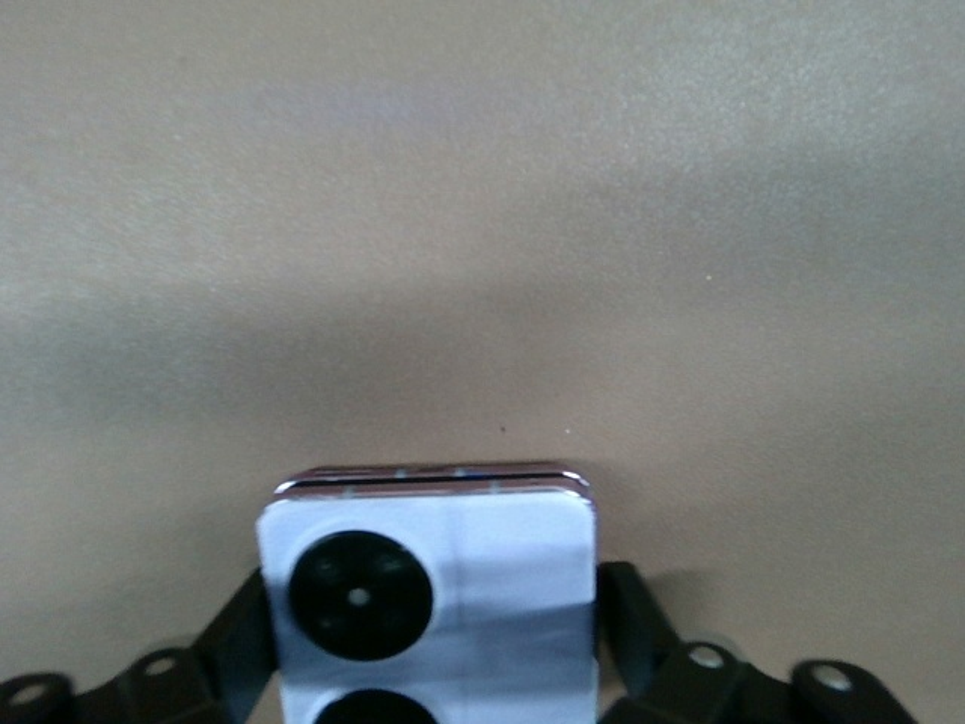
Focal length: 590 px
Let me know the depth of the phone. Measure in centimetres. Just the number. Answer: 12
